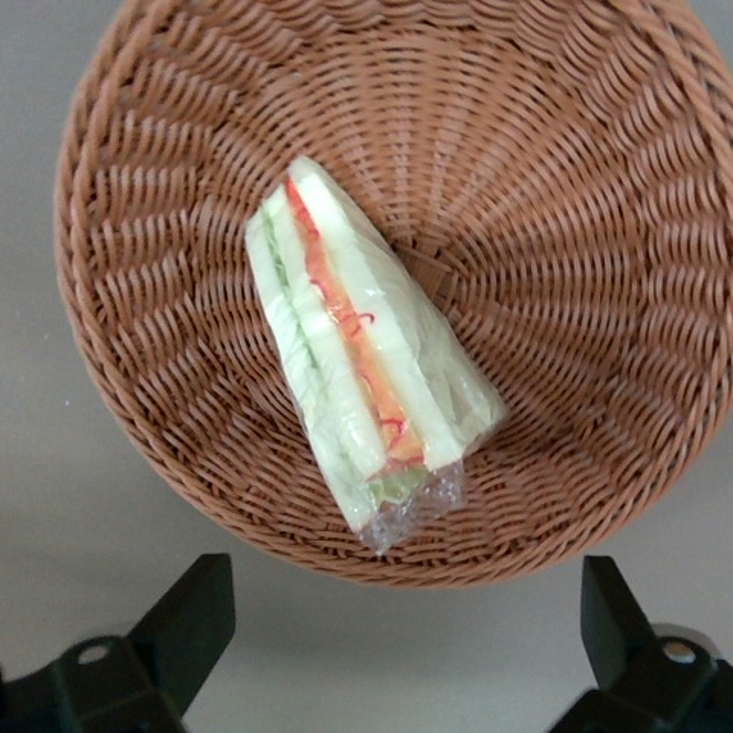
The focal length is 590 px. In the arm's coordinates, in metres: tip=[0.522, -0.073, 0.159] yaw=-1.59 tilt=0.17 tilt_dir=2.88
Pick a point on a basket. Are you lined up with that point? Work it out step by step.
Basket: pixel (620, 197)
Where the gripper would land: (423, 498)
Error right in the image ~ 0.082 m
Error up in the image ~ 0.092 m
Image right, in the arm's axes = (cos(yaw), sin(yaw)) = (cos(-1.59), sin(-1.59)) = (-0.019, -1.000)
Image up, in the arm's axes = (-sin(yaw), cos(yaw)) = (1.000, -0.019)
Move = error right * image right + error up * image up = 0.082 * (-0.019, -1.000) + 0.092 * (1.000, -0.019) = (0.090, -0.084) m
Goal = tip + move = (0.522, -0.073) + (0.090, -0.084) = (0.612, -0.157) m
Distance to move = sqrt(0.090**2 + (-0.084)**2) = 0.123 m
Lined up (within 0.02 m)? 0.123 >= 0.02, so no
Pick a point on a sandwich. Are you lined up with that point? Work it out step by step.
Sandwich: pixel (364, 362)
Where the gripper would land: (423, 498)
Error right in the image ~ -0.022 m
Error up in the image ~ 0.040 m
Image right, in the arm's axes = (cos(yaw), sin(yaw)) = (cos(-1.59), sin(-1.59)) = (-0.019, -1.000)
Image up, in the arm's axes = (-sin(yaw), cos(yaw)) = (1.000, -0.019)
Move = error right * image right + error up * image up = -0.022 * (-0.019, -1.000) + 0.040 * (1.000, -0.019) = (0.040, 0.021) m
Goal = tip + move = (0.522, -0.073) + (0.040, 0.021) = (0.562, -0.052) m
Distance to move = sqrt(0.040**2 + 0.021**2) = 0.045 m
Lined up (within 0.02 m)? 0.045 >= 0.02, so no
